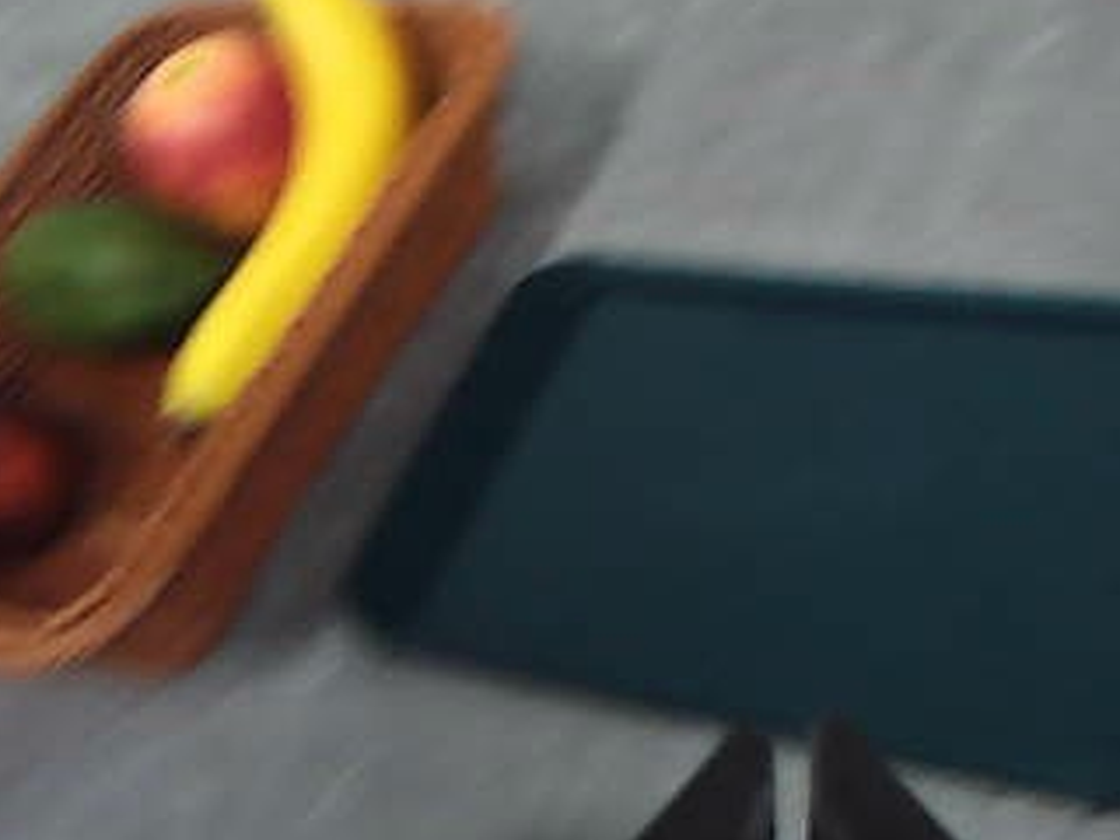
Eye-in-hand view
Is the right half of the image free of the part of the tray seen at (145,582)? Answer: yes
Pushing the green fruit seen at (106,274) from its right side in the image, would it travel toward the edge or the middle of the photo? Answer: the edge
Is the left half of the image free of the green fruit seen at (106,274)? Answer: no
